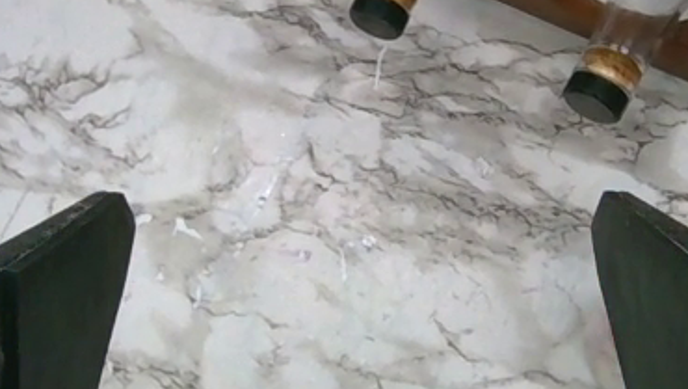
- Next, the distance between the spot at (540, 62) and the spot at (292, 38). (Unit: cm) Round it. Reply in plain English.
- The estimated distance from the spot at (292, 38) to the spot at (540, 62) is 14 centimetres.
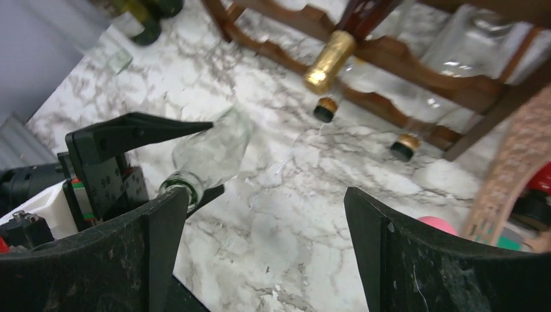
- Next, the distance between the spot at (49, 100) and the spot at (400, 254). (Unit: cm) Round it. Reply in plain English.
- The estimated distance from the spot at (400, 254) to the spot at (49, 100) is 74 centimetres.
